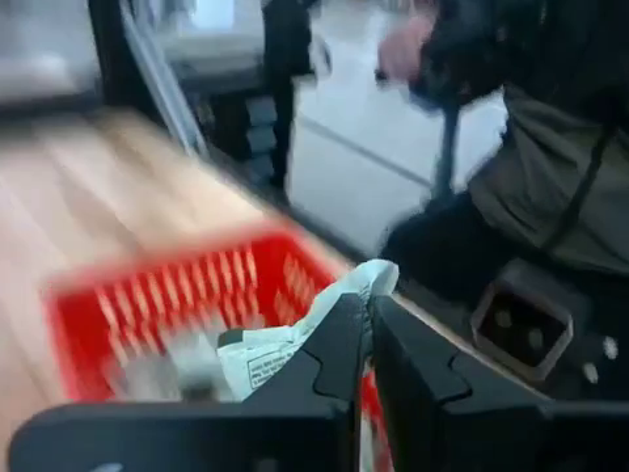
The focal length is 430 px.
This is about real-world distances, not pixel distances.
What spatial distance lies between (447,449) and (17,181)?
38.6 centimetres

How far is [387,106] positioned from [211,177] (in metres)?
1.91

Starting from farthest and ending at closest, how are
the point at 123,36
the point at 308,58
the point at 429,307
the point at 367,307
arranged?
1. the point at 308,58
2. the point at 123,36
3. the point at 429,307
4. the point at 367,307

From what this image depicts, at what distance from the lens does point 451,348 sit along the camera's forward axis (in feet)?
0.24

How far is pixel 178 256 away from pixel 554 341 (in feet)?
0.62

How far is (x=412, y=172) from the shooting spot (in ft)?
7.11

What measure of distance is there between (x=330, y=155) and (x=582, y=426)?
2306 millimetres

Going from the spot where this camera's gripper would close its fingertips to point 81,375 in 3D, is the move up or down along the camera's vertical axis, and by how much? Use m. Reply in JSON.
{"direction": "down", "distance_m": 0.030}

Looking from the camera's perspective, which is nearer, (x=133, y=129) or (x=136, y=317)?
(x=136, y=317)

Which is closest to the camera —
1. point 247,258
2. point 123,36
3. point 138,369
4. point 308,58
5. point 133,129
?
point 138,369

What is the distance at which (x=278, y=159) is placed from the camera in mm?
631

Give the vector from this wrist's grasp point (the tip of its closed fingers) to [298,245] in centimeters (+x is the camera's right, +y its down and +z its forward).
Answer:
(-2.2, -1.5, 10.6)

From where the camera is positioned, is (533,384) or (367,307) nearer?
(367,307)

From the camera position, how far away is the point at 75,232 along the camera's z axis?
0.30m

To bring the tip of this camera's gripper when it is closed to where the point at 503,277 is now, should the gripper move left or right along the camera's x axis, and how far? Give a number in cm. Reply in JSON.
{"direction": "right", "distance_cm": 8.6}

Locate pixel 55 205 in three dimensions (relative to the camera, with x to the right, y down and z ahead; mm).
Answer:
(-192, -23, 319)

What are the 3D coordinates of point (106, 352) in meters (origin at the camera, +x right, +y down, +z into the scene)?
(-0.094, 0.052, 0.193)

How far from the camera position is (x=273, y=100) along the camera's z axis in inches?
22.84

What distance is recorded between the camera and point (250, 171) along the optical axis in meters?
0.61

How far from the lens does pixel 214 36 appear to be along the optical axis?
22.94 inches

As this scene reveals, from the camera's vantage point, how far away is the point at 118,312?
0.19m

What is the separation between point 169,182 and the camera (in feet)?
1.19

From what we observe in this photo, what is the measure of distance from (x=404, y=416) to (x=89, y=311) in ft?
0.51

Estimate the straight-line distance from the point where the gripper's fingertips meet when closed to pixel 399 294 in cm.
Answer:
18.0

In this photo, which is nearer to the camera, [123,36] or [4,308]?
[4,308]

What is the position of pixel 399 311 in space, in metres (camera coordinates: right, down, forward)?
(0.019, 0.017, 0.094)

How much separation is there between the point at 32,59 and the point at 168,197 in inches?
13.02
